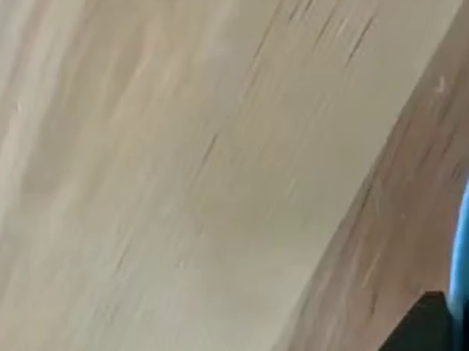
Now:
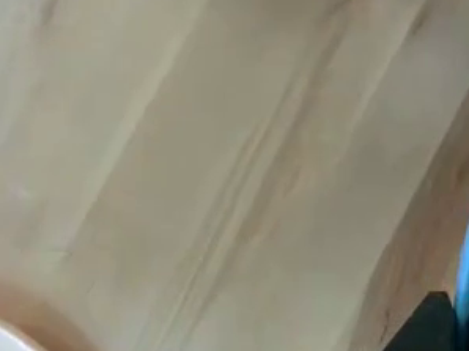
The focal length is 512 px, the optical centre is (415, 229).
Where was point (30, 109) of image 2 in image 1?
out of view
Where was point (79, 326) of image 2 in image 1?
out of view
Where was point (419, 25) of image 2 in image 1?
out of view
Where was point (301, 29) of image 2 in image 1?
out of view
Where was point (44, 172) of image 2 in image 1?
out of view
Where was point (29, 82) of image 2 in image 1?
out of view
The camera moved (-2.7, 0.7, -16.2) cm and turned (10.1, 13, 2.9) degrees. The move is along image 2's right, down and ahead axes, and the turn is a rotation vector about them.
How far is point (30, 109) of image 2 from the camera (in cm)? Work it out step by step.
In image 1: out of view, so can't triangulate
Depth by eye ≈ 22.9 cm
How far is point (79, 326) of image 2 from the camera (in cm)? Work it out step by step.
In image 1: out of view, so can't triangulate
Depth by eye ≈ 23.9 cm
